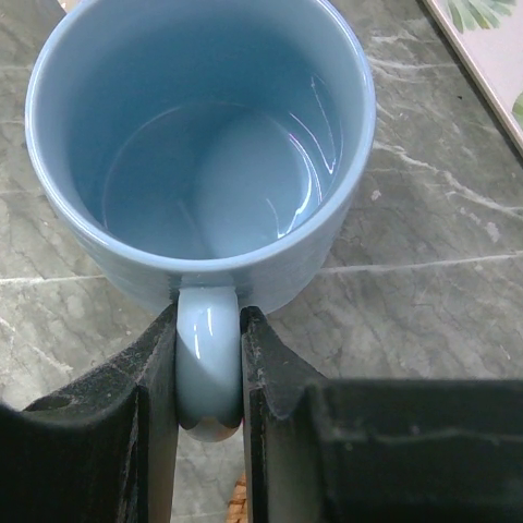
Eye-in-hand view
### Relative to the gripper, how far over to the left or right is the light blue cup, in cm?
0.7 cm to the left

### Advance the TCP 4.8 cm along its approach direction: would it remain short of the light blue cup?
yes

